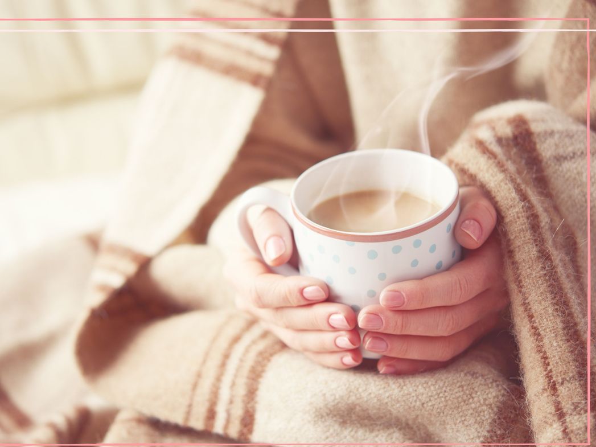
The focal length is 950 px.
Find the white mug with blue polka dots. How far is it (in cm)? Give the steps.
Position in the image: (365, 251)
Edges: (242, 232), (456, 217)
Apparent size = sqrt((456 - 242)^2 + (232 - 217)^2) = 215 px
Physical size: about 11.5 cm
Depth = focal length * physical size / apparent size = 950 * 11.5 / 215 = 50.8 cm
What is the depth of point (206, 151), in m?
0.72
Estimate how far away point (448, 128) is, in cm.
63.0
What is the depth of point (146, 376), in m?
0.63
